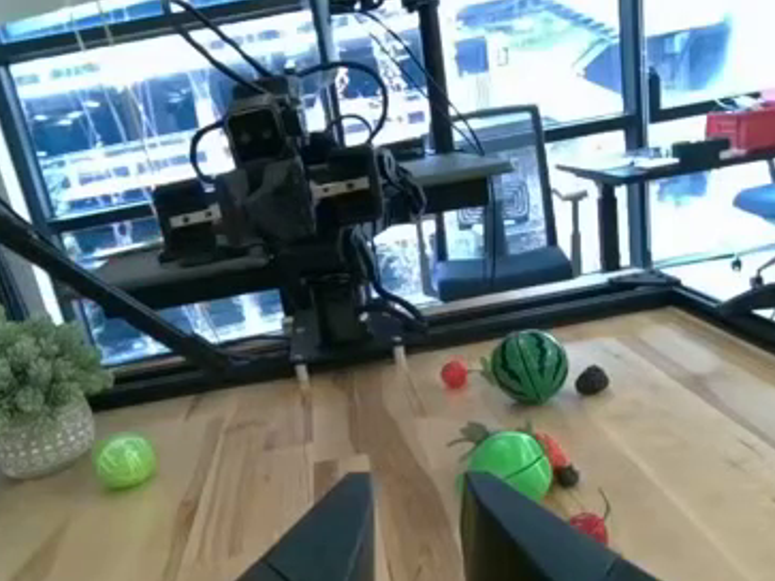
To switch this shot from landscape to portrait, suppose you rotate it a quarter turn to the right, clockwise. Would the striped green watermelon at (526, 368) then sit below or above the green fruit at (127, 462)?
below
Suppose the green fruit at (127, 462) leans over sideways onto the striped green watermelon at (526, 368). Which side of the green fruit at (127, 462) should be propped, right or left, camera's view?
right
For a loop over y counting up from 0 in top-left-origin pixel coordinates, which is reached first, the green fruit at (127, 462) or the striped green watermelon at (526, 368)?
the striped green watermelon
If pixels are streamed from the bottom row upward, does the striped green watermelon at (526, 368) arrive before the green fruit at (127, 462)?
no
